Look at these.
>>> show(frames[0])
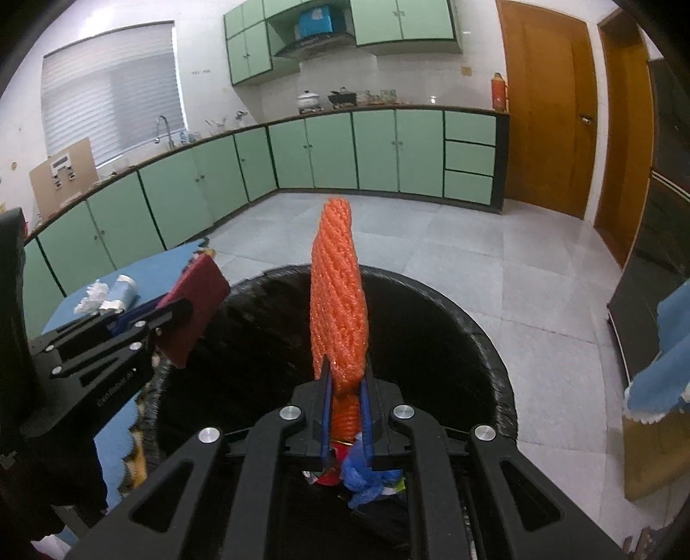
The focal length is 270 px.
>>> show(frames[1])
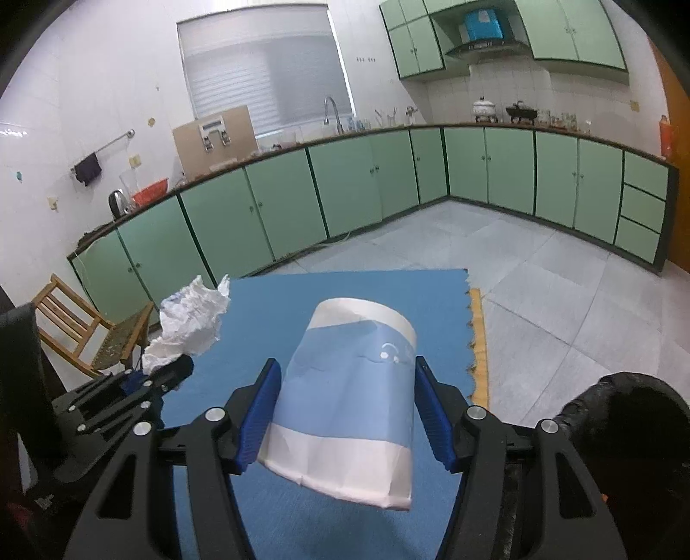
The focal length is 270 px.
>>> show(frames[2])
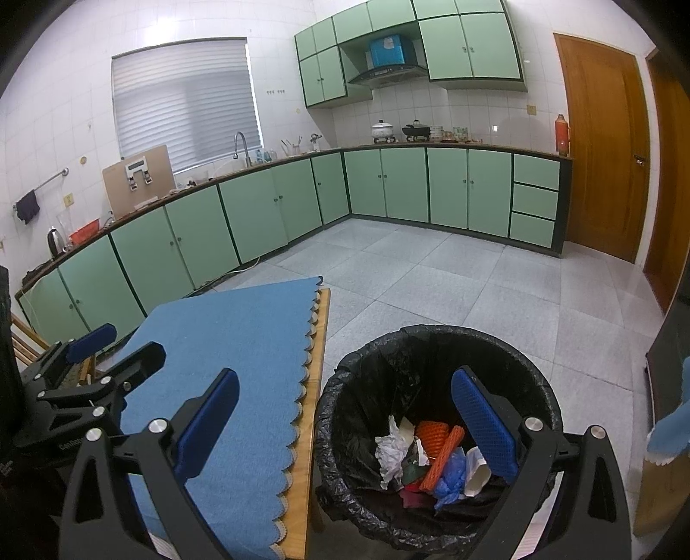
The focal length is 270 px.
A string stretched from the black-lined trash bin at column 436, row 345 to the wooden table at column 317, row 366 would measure 0.2 metres.
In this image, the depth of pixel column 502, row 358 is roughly 0.4 metres.
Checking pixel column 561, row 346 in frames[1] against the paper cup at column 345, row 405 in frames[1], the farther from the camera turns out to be pixel column 561, row 346 in frames[1].
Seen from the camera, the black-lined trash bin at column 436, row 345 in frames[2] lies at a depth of 0.4 metres.
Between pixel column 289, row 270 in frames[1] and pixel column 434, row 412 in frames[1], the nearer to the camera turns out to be pixel column 434, row 412 in frames[1].
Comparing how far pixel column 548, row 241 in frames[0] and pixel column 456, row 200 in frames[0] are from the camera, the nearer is pixel column 548, row 241 in frames[0].
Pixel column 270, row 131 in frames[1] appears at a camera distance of 1.9 metres.
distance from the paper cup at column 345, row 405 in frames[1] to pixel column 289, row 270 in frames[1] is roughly 1.8 metres
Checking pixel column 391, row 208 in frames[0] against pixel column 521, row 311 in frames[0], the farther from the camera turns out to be pixel column 391, row 208 in frames[0].
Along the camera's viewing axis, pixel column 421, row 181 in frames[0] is 1.9 metres out.
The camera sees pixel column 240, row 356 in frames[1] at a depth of 0.4 metres.
